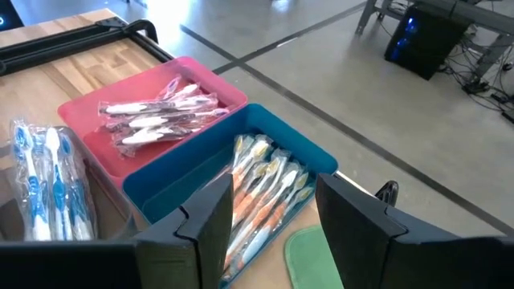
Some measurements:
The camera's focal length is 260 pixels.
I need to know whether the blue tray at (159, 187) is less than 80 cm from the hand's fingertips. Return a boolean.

true

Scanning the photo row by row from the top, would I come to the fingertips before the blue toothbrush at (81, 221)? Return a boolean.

true

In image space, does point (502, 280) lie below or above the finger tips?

below

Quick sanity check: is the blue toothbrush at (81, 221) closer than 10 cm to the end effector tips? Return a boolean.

false

